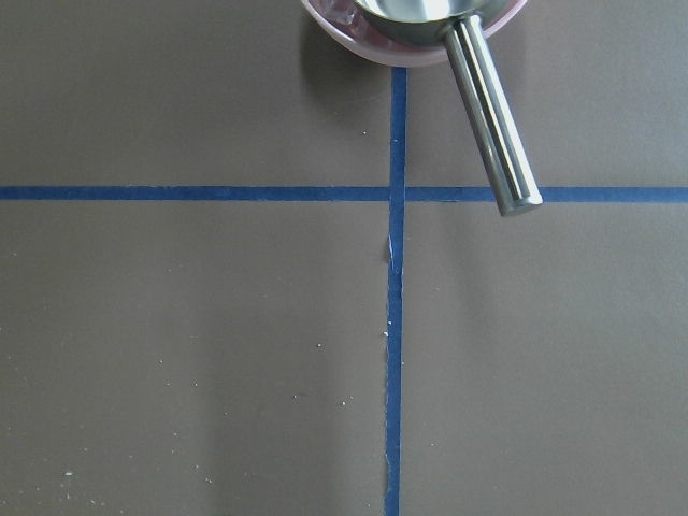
Question: Determine the distance from the point at <16, 294> to the point at <509, 252>. (Unit: inches) Just the number.
Answer: 13.7

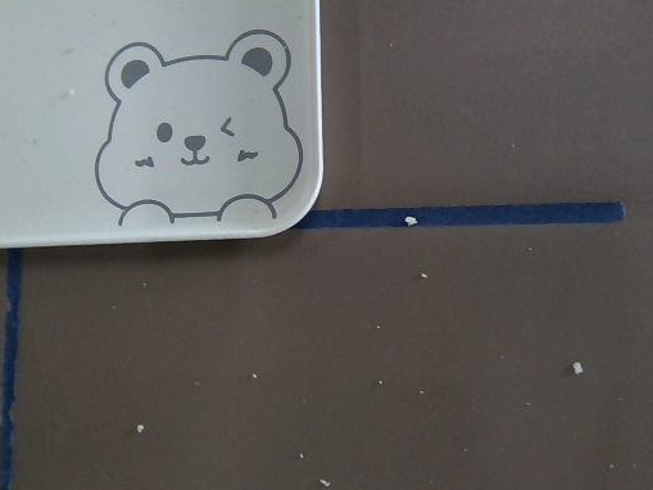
Question: Determine the distance from the point at <580, 441> to the point at <62, 413>. (Unit: inches) Just the number.
Answer: 10.6

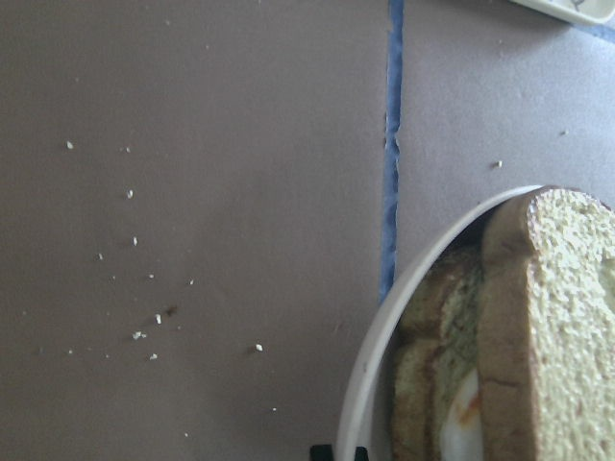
Question: Determine the distance from the point at <85, 440> to the point at <449, 379>. (Unit: inches) Just the number.
Answer: 5.5

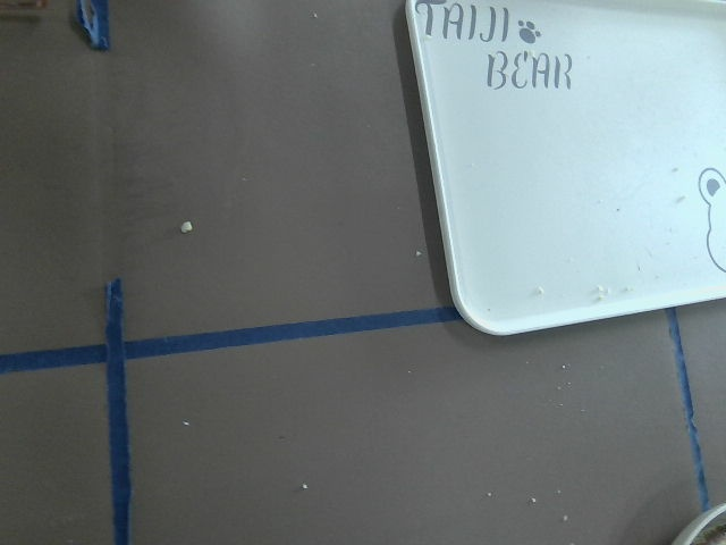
Question: Determine the distance from the point at <435, 124> to the point at <517, 468>. (Unit: inches) Just the number.
Answer: 9.4

